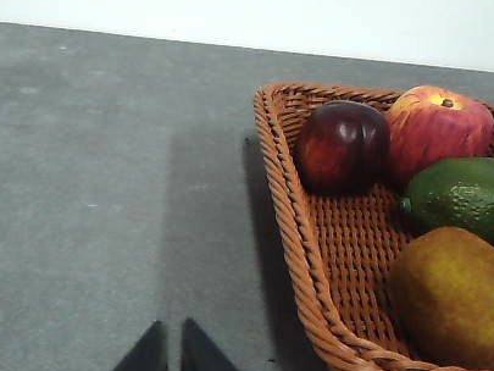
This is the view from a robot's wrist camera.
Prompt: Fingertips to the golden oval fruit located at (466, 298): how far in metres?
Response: 0.18 metres

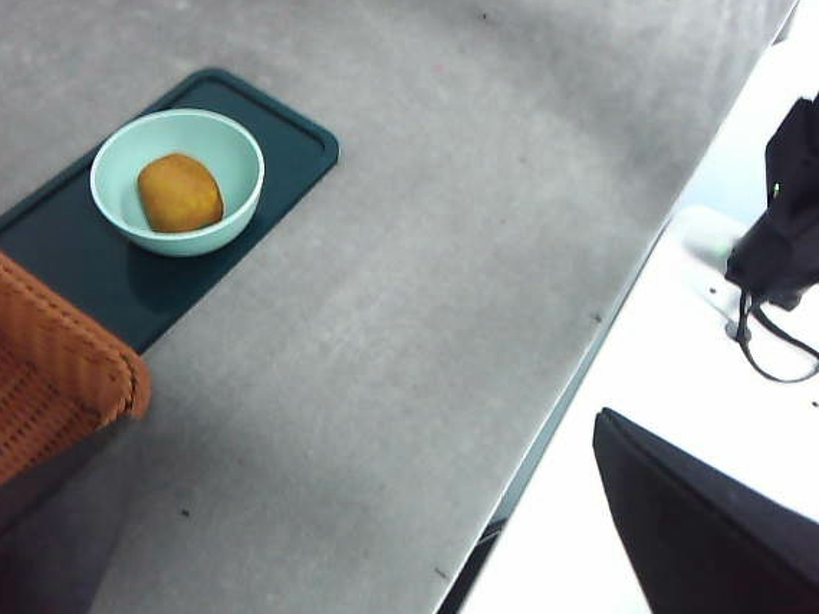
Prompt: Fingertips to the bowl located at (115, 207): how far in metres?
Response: 0.41 metres

